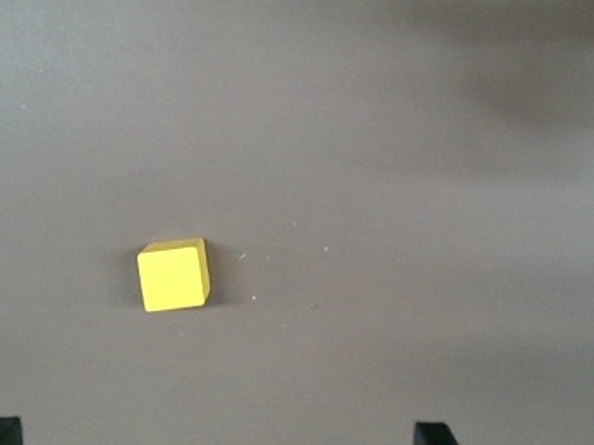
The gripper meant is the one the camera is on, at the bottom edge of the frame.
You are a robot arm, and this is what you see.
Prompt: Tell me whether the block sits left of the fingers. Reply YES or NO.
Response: YES

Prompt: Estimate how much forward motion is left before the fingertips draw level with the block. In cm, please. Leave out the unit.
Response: 37.0

